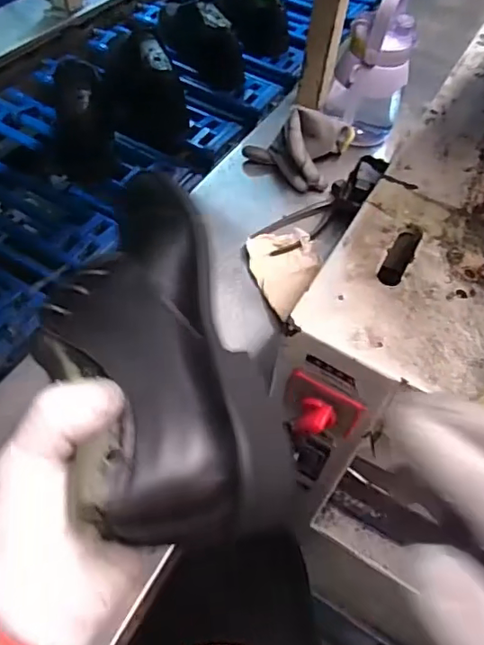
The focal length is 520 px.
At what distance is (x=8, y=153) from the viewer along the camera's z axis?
0.88 m

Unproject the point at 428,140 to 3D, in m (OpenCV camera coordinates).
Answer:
(0.203, -0.198, 0.549)

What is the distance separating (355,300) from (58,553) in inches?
10.59

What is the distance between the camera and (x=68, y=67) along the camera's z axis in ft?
2.47

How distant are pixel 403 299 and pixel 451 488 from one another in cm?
23.0

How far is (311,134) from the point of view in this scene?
0.70 m

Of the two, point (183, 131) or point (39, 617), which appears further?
point (183, 131)

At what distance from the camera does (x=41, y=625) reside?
25.4cm

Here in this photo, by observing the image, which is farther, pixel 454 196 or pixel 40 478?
pixel 454 196

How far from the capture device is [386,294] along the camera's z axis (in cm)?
42.4

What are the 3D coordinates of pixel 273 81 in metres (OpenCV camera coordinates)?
(0.057, -0.443, 0.917)

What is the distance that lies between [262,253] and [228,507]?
1.324 ft

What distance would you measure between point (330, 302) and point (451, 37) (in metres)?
0.94

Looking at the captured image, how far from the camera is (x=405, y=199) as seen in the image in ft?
1.61

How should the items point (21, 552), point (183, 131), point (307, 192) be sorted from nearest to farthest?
point (21, 552) → point (307, 192) → point (183, 131)

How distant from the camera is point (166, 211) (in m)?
0.36

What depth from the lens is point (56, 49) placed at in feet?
3.07

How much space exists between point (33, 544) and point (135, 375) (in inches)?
3.36

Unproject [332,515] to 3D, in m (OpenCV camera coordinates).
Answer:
(0.114, 0.239, 0.696)

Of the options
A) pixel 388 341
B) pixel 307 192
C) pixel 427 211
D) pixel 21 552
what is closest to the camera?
pixel 21 552

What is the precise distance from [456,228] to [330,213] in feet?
0.75

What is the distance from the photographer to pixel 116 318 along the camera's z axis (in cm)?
29.3

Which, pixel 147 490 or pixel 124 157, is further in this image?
pixel 124 157
